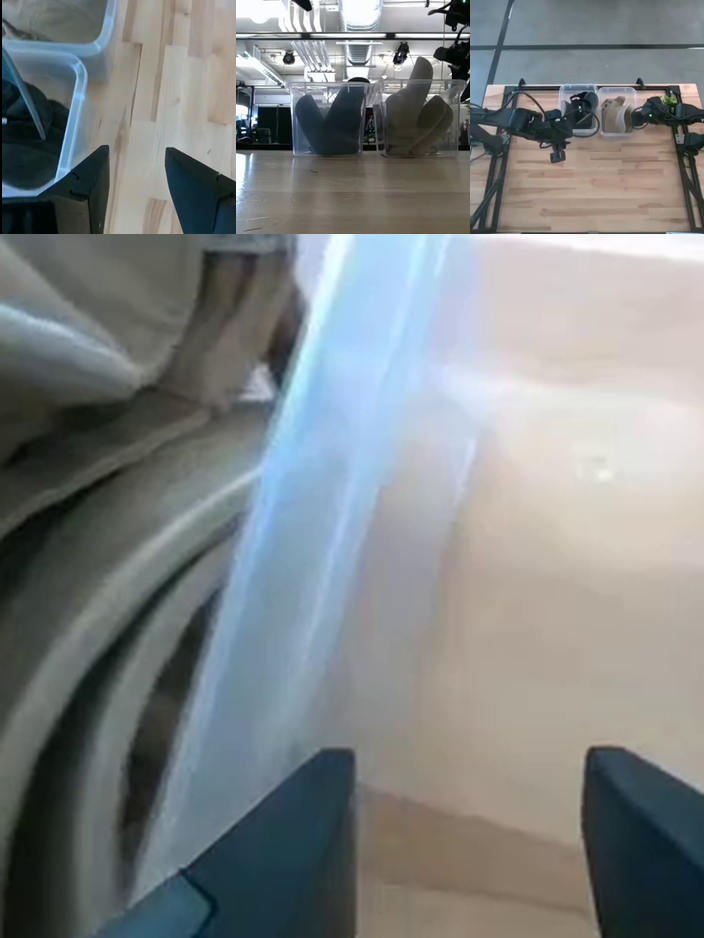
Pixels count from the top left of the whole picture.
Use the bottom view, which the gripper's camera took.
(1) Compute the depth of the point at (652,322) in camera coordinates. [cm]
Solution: 26.8 cm.
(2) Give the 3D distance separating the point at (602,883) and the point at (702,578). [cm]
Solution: 16.5 cm.
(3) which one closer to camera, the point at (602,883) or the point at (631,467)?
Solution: The point at (602,883).
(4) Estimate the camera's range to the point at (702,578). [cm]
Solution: 24.4 cm.
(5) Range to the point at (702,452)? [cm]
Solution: 25.4 cm.
